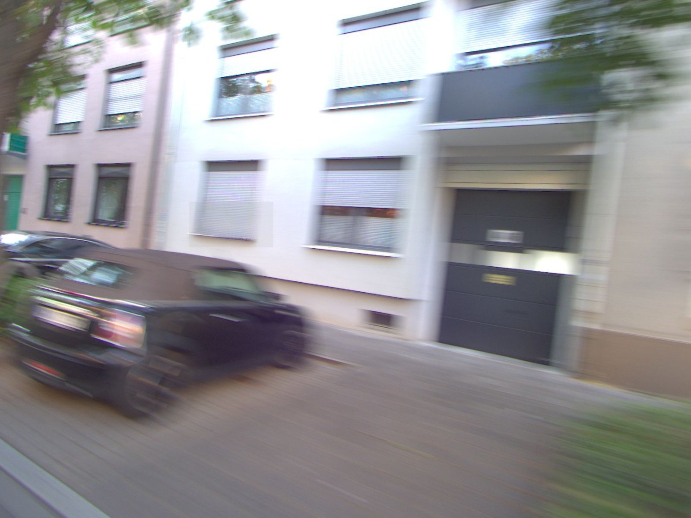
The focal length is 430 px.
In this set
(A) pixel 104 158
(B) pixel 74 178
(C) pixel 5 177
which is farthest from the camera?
(B) pixel 74 178

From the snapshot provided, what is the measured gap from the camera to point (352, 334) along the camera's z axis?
8.51 meters

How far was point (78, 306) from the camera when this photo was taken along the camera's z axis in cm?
348

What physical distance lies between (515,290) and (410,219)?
234 centimetres

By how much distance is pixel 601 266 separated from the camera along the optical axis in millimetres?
7032

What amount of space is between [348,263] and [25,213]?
14096mm

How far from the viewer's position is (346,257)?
907cm

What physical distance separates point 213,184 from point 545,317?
8379 millimetres

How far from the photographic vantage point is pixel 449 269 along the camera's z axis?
28.8ft

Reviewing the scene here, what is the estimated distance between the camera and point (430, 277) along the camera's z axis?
8653 millimetres

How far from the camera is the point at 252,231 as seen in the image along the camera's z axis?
10.7 m

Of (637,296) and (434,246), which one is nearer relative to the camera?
(637,296)

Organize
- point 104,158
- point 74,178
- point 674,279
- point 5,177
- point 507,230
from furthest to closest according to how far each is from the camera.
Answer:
point 74,178 > point 104,158 > point 507,230 > point 674,279 > point 5,177

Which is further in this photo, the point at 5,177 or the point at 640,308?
the point at 640,308

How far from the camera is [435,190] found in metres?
8.47

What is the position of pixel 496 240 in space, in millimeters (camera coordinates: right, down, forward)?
(2891, -343, 8381)

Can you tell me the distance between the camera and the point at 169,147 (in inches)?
472

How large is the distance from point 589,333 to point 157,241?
10.6 meters

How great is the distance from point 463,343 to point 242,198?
617 centimetres

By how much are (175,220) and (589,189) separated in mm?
9823

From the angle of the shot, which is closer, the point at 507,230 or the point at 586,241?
the point at 586,241

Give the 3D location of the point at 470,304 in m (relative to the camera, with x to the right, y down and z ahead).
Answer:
(2.44, 0.87, 8.50)

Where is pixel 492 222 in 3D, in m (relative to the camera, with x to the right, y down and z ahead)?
(2.84, -0.68, 8.46)
